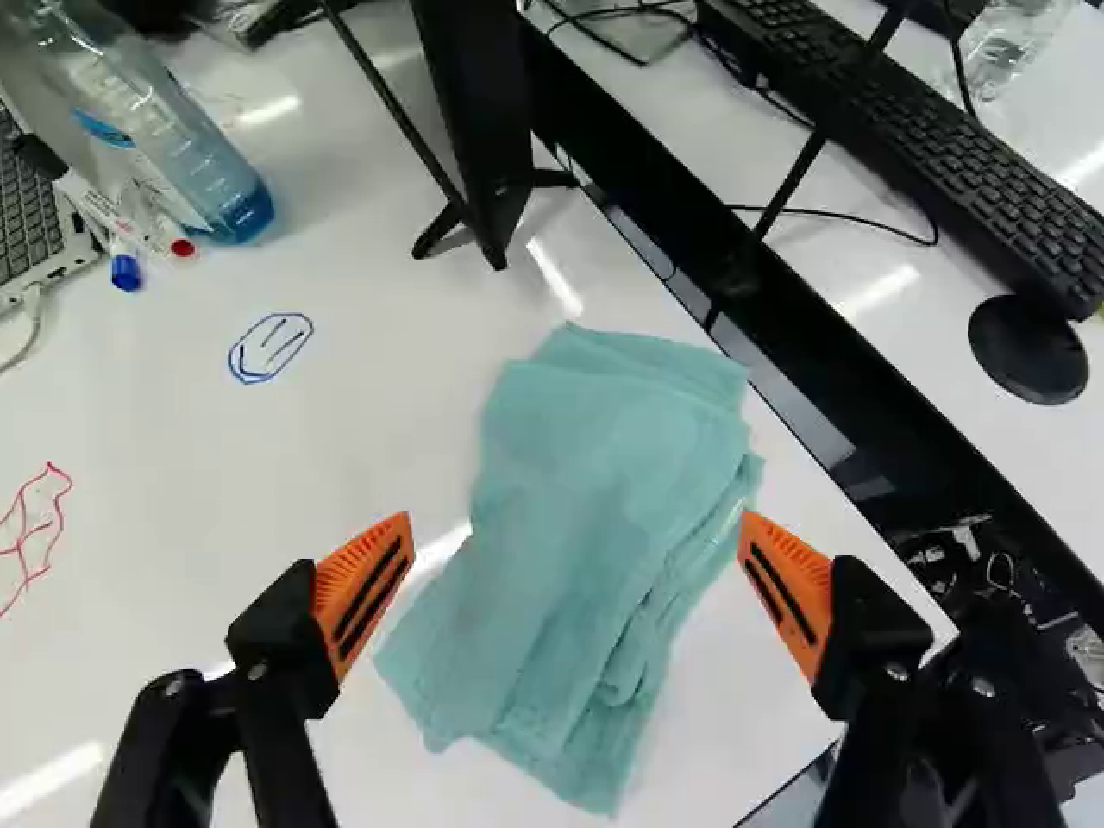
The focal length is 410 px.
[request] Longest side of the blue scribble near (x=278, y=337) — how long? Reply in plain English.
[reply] Probably 66 millimetres.
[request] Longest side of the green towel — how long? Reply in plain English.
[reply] Probably 276 millimetres.
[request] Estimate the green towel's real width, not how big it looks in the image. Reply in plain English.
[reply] Around 148 millimetres across.
